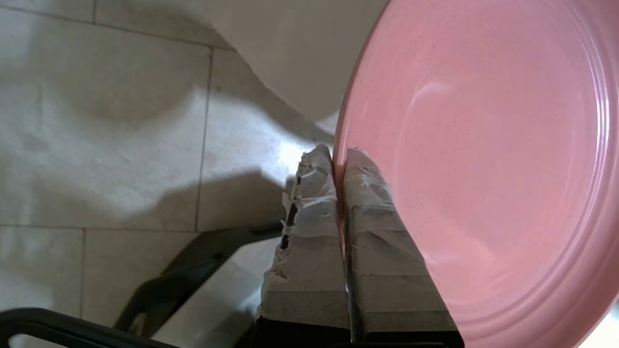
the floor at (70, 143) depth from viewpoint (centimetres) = 59.5
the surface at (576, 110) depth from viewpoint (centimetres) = 19.2
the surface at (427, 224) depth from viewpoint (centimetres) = 17.6
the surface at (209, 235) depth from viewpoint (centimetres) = 57.6
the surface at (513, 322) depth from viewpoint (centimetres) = 18.8
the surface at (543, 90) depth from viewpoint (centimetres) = 18.4
